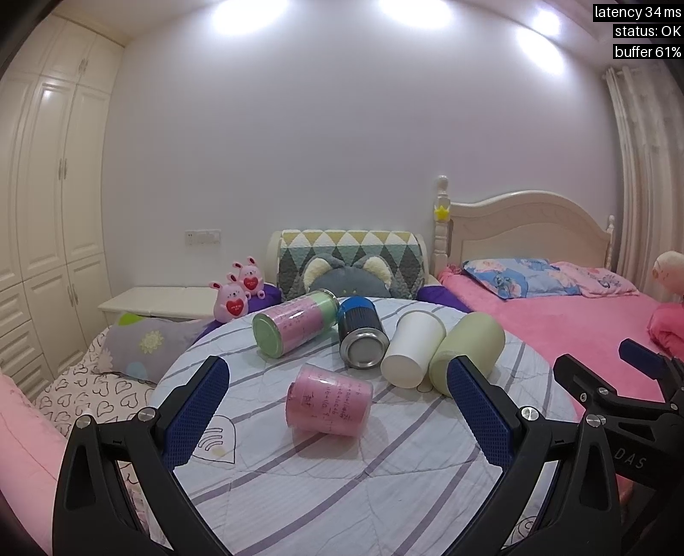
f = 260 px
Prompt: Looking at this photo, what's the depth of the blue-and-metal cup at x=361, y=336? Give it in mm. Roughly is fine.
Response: Roughly 319mm

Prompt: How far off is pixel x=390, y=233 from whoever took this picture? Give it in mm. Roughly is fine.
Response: Roughly 1257mm

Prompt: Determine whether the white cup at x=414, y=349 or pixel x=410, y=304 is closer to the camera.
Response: The white cup at x=414, y=349

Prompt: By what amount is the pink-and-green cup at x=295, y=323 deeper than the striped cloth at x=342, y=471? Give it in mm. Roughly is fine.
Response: Roughly 178mm

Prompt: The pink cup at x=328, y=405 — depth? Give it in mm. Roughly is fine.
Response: Roughly 202mm

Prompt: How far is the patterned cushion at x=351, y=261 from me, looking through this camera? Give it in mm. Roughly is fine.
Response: Roughly 1148mm

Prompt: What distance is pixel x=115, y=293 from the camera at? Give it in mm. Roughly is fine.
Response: Roughly 1441mm

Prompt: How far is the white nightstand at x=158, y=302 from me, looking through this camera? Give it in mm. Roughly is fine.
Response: Roughly 1184mm

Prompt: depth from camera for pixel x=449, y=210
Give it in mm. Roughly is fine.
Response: Roughly 1234mm

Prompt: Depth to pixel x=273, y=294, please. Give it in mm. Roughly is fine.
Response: Roughly 1059mm

